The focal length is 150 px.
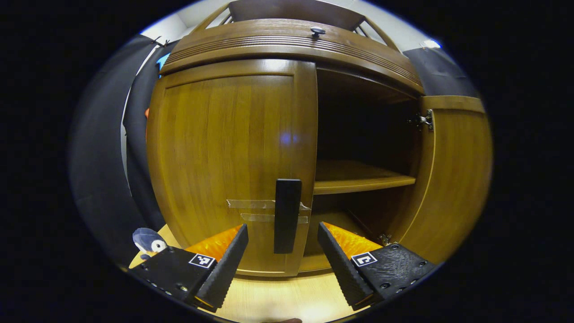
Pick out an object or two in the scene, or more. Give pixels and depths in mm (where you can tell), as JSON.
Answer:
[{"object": "toy penguin", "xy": [150, 242]}, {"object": "bare wooden shelf", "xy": [358, 181], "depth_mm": 231}, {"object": "brown shoe cabinet", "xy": [287, 42]}, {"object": "black vertical handle", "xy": [287, 215], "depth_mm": 162}, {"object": "light wooden table", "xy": [278, 298]}]

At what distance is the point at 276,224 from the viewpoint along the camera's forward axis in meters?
0.165

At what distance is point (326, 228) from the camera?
125 millimetres

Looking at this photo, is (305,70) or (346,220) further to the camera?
(346,220)

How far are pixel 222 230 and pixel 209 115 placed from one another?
209 mm

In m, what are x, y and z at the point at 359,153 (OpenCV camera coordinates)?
(0.284, -0.040, 0.501)

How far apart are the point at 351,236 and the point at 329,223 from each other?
46.9 cm

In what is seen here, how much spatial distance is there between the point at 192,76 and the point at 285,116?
6.31 inches

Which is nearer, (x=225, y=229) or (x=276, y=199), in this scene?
(x=276, y=199)

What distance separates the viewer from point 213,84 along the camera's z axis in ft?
0.488

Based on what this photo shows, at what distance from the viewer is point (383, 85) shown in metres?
0.182

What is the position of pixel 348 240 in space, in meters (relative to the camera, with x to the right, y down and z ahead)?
(0.054, 0.076, 0.098)

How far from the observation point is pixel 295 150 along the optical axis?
0.187m

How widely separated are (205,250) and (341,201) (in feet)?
2.152

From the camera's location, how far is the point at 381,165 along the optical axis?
1.213ft

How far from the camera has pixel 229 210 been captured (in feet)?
0.645

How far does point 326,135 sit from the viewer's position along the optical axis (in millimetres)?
519

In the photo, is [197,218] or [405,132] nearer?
[197,218]
